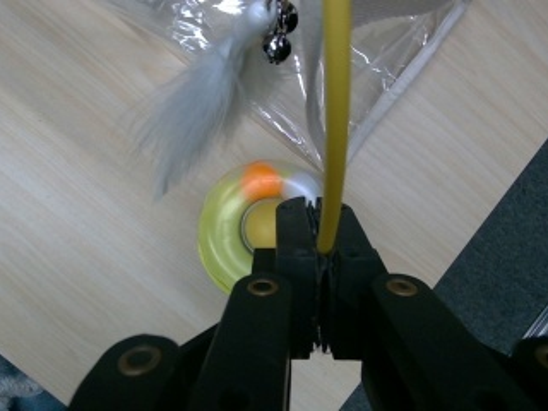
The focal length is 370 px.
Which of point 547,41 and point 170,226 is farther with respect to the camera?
point 547,41

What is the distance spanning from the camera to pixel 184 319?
297 millimetres

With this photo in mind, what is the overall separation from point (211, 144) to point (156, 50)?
0.09 metres

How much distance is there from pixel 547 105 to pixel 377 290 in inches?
13.83

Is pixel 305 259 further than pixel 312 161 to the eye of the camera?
No

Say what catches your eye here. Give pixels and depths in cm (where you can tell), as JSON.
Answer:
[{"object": "white feather", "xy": [204, 103], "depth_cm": 30.1}, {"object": "thin yellow rod", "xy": [336, 120]}]

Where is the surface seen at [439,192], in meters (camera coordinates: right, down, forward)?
(0.140, -0.011, 0.314)

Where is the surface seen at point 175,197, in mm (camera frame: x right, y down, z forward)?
(-79, -6, 300)

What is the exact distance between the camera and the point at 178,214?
0.982 ft

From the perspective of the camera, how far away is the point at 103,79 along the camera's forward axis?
11.78 inches

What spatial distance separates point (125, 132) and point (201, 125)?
0.06 metres

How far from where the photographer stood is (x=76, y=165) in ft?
0.97

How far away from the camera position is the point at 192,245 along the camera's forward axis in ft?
0.98

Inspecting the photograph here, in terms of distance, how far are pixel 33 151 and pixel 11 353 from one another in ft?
0.52

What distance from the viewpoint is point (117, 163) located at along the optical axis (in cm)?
29.8

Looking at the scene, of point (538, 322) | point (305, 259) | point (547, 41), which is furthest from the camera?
point (538, 322)

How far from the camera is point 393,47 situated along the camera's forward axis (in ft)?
1.01

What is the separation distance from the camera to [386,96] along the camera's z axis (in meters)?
0.30
